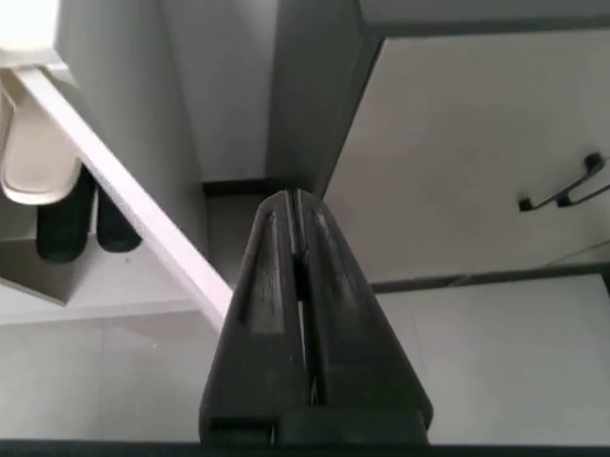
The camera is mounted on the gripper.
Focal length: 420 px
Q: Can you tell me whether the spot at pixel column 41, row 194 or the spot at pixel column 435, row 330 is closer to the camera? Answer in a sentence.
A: Between the spot at pixel column 41, row 194 and the spot at pixel column 435, row 330, the one more in the foreground is the spot at pixel column 41, row 194.
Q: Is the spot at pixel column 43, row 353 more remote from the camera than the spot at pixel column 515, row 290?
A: no
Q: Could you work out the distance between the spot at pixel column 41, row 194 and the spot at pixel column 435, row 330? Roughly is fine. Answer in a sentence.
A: Taking depth into account, the spot at pixel column 41, row 194 and the spot at pixel column 435, row 330 are 92 centimeters apart.
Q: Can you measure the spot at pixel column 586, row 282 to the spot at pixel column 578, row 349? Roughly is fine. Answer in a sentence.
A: The spot at pixel column 586, row 282 and the spot at pixel column 578, row 349 are 18 centimeters apart.
